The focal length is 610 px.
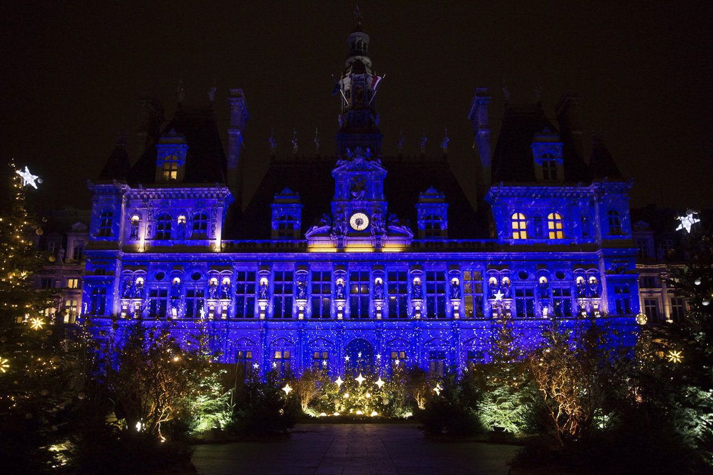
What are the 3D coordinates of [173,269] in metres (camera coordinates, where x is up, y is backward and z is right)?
(-2.29, -43.38, -12.91)

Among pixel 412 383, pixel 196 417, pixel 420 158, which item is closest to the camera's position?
pixel 196 417

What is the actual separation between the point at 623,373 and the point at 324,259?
87.4 ft

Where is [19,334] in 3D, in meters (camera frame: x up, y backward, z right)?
(-2.59, -16.34, -8.96)

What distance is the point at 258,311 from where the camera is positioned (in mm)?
42594

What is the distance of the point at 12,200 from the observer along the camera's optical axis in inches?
717

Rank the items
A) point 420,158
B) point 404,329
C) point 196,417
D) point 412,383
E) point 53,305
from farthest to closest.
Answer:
point 420,158 → point 404,329 → point 412,383 → point 196,417 → point 53,305

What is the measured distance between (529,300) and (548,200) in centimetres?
757

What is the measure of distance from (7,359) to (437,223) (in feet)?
108

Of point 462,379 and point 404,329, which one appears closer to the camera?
point 462,379

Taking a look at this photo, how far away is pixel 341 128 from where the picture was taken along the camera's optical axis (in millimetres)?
48594

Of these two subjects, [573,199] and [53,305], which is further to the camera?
[573,199]

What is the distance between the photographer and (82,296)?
42125 mm

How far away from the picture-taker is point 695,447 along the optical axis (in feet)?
51.3

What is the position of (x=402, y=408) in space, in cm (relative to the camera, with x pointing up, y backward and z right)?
(-959, -3447, 259)

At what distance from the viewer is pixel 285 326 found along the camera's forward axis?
42062 mm

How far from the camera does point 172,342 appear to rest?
21.2m

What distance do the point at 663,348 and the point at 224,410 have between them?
16151 millimetres

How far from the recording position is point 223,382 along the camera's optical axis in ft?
87.9

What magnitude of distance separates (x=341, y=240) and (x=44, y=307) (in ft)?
90.0

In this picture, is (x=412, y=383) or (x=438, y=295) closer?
(x=412, y=383)

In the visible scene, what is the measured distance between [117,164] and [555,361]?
36.9 m

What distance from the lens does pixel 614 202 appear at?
44156 mm
